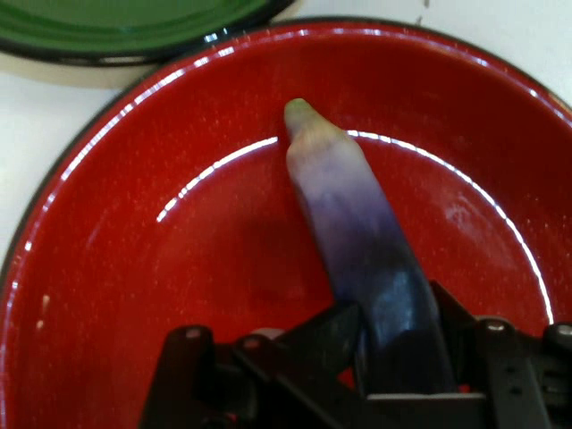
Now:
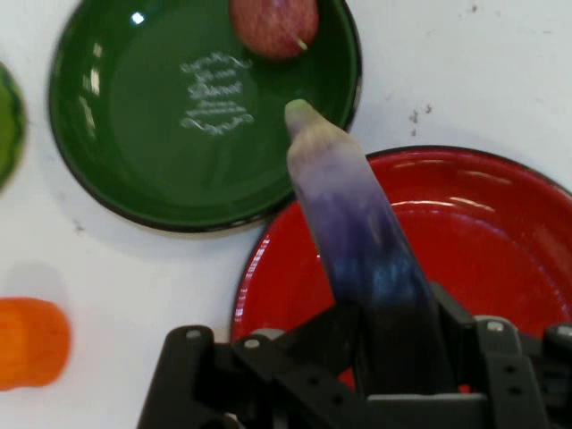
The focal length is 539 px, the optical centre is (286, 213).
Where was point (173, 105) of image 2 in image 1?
out of view
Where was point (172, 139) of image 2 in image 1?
out of view
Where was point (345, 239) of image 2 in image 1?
moved
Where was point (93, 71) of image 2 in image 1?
out of view
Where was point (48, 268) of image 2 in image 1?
out of view
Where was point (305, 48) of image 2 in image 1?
out of view
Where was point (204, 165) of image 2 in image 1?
out of view
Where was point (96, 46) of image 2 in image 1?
out of view
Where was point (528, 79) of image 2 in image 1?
out of view
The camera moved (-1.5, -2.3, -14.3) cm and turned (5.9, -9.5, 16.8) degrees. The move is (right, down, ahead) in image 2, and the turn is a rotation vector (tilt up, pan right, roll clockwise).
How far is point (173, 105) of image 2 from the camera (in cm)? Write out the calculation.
In image 1: out of view, so can't triangulate
Estimated depth ≈ 41.0 cm
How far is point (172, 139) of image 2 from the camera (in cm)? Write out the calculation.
In image 1: out of view, so can't triangulate
Estimated depth ≈ 40.3 cm
